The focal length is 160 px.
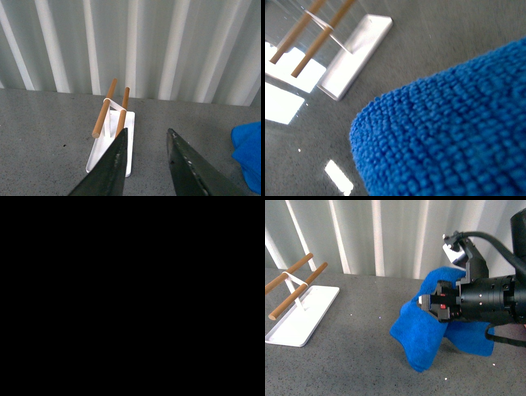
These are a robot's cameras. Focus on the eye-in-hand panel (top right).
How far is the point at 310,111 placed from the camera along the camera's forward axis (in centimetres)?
40.9

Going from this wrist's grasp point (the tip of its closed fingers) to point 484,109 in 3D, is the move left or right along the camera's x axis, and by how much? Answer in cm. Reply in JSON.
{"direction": "right", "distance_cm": 2.2}

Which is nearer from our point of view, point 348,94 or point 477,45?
point 477,45

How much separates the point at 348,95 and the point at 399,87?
0.418 ft

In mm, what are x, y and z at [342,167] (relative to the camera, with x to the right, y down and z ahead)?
(-98, 124, 297)

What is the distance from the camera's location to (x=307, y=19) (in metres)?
0.318

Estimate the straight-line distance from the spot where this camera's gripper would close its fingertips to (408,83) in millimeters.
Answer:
216

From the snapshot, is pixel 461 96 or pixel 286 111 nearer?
pixel 461 96

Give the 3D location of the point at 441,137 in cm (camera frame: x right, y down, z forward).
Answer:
(1.6, 1.2, 5.5)

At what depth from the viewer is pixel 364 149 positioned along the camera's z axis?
2.77 inches

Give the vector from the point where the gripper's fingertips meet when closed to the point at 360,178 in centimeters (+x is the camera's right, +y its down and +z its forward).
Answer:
(-6.7, 10.9, 17.1)

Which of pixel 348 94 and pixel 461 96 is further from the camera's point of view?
pixel 348 94

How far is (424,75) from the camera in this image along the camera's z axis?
0.299 m

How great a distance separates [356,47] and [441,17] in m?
0.223

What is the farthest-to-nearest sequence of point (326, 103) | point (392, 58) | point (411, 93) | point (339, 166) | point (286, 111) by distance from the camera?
point (286, 111) > point (326, 103) > point (392, 58) > point (339, 166) > point (411, 93)

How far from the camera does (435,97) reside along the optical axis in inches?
2.58

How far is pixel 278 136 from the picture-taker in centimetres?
42.8

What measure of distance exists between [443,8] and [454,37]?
9.0cm

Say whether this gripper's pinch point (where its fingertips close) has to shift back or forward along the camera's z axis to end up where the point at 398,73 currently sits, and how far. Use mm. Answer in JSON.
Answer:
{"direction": "forward", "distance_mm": 229}

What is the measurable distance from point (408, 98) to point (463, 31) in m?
0.287

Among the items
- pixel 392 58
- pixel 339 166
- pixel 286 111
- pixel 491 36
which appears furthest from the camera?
pixel 286 111

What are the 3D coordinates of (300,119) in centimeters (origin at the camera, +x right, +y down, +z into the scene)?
(-24.2, 5.1, 41.3)

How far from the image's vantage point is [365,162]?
0.067m

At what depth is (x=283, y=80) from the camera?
548mm

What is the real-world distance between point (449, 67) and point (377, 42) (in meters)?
0.197

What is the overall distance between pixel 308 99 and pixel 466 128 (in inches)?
18.10

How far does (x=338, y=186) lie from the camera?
285mm
